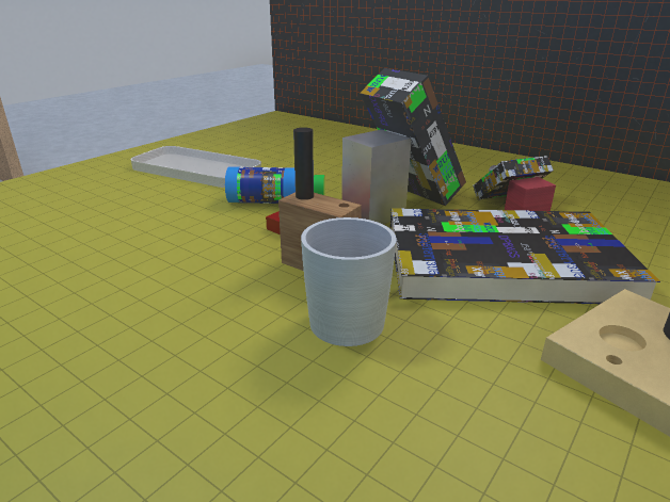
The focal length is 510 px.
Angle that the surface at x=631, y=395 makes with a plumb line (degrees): 0
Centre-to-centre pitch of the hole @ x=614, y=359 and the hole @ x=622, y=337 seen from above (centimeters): 3
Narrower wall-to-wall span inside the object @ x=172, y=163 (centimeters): 9
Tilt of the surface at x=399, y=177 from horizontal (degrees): 90
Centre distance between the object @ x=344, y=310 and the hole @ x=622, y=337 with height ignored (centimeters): 21
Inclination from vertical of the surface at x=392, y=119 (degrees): 33
